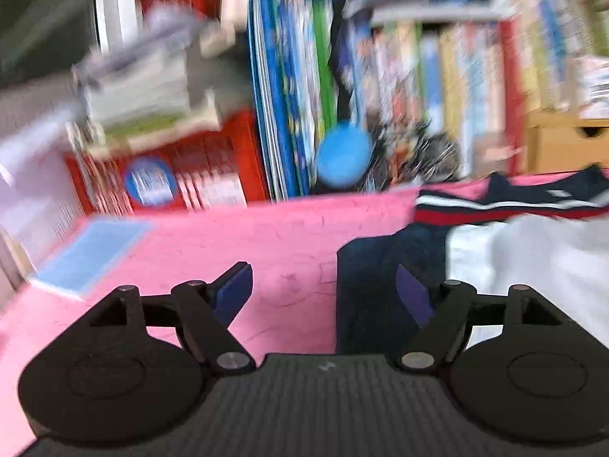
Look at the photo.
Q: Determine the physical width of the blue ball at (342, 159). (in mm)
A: I'd estimate 66 millimeters.
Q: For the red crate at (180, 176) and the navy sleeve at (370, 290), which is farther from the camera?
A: The red crate, by depth.
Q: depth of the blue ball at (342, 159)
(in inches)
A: The depth is 14.7 inches.
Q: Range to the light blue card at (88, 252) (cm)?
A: Close to 34.6 centimeters.
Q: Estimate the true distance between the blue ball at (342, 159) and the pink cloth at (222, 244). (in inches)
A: Around 6.7 inches, point to point.
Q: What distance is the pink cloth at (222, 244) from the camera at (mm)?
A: Close to 335 millimeters.
